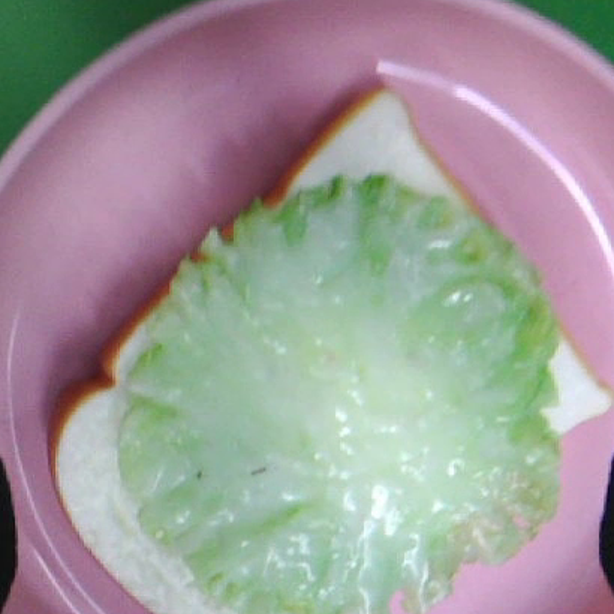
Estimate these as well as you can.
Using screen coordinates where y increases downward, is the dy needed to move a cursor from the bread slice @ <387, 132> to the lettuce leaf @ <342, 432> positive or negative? positive
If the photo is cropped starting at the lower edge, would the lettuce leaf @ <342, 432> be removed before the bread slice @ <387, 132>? yes
